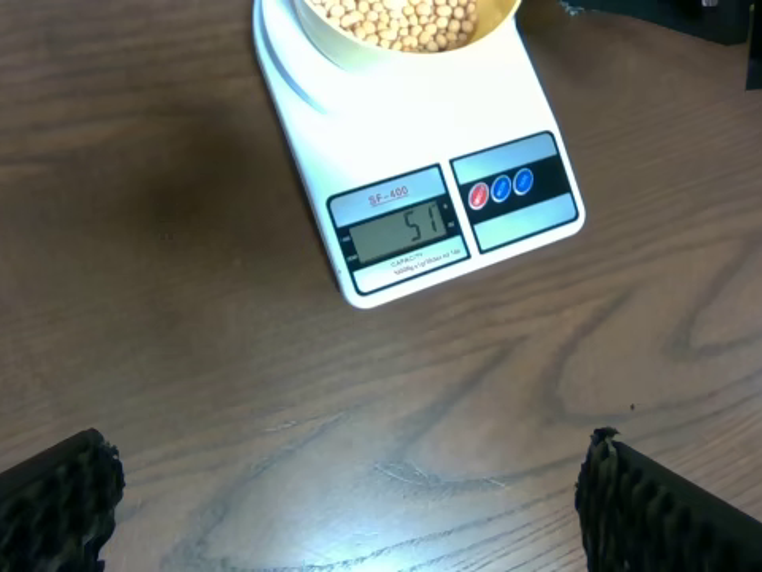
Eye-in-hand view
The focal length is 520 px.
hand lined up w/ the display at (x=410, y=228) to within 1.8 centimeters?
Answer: No
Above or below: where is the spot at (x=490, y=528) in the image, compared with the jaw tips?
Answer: Below
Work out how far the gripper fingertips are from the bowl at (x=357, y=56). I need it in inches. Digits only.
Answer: 7.5
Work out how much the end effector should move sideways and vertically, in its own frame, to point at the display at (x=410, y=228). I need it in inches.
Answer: 1.2 right, 0.9 down
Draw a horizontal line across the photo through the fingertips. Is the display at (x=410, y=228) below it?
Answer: No
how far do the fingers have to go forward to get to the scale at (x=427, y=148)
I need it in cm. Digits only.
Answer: 21.6
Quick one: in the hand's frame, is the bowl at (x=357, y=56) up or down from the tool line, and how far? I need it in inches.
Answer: 2.5 up
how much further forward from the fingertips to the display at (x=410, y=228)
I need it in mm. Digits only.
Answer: 195
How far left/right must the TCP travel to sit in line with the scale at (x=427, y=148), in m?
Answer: 0.039 right
